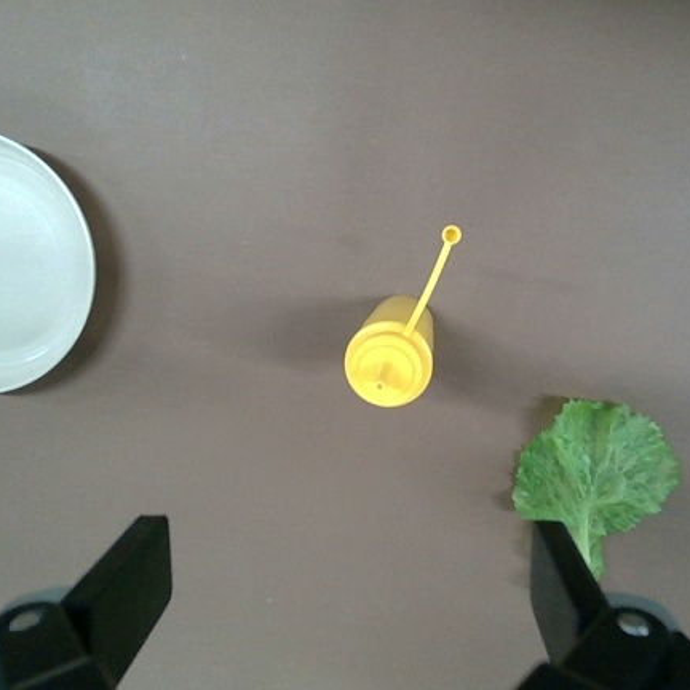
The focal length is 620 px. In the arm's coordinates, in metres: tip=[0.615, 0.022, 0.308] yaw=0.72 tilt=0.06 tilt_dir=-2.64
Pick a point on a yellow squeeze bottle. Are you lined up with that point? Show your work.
Yellow squeeze bottle: at (387, 363)
Spot straight below the gripper: (389, 393)
Offset right in the image ≈ -0.001 m
Offset up in the image ≈ 0.017 m
Image right, in the arm's axes = (cos(yaw), sin(yaw)) = (cos(0.72), sin(0.72)) = (0.752, 0.659)
Image up, in the arm's axes = (-sin(yaw), cos(yaw)) = (-0.659, 0.752)
Move = offset right × image right + offset up × image up = -0.001 × (0.752, 0.659) + 0.017 × (-0.659, 0.752) = (-0.012, 0.012) m
Target = tip + move = (0.615, 0.022) + (-0.012, 0.012) = (0.603, 0.034) m
Distance to move = √((-0.012)² + 0.012²) = 0.017 m
Lined up (within 0.02 m)? 0.017 < 0.02, so yes
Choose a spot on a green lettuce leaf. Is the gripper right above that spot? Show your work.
Green lettuce leaf: at (601, 470)
Spot straight below the gripper: (389, 393)
Offset right in the image ≈ 0.148 m
Offset up in the image ≈ -0.092 m
Image right, in the arm's axes = (cos(yaw), sin(yaw)) = (cos(0.72), sin(0.72)) = (0.752, 0.659)
Image up, in the arm's axes = (-sin(yaw), cos(yaw)) = (-0.659, 0.752)
Move = offset right × image right + offset up × image up = 0.148 × (0.752, 0.659) + (-0.092) × (-0.659, 0.752) = (0.172, 0.028) m
Target = tip + move = (0.615, 0.022) + (0.172, 0.028) = (0.787, 0.050) m
Distance to move = √(0.172² + 0.028²) = 0.174 m
Lined up (within 0.02 m)? 0.174 ≥ 0.02, so no
